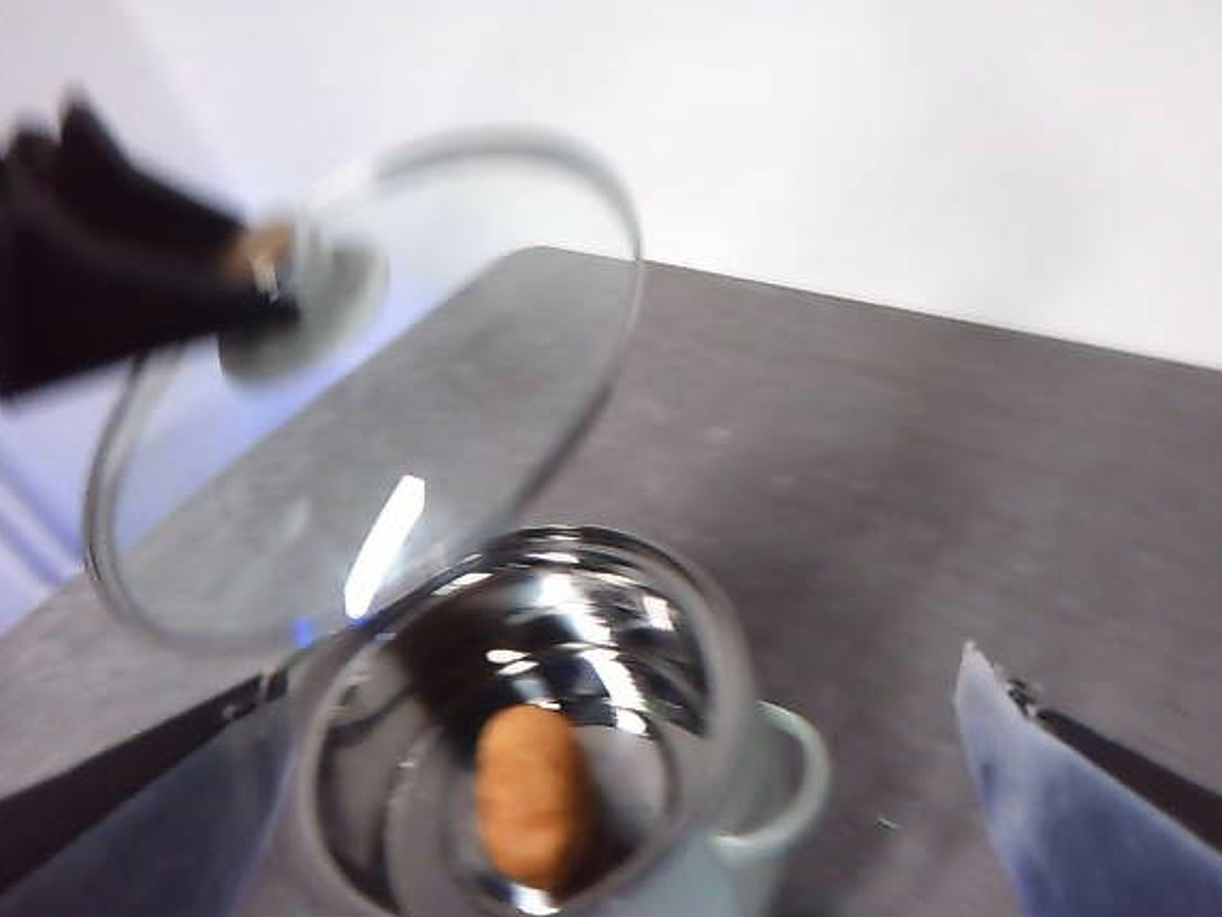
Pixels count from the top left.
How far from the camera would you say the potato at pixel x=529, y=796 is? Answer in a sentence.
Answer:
It's roughly 45.9 cm from the lens.
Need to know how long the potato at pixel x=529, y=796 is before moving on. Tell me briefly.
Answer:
About 9.0 cm.
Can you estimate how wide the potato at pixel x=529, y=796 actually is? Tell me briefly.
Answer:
Maybe 5.8 cm.
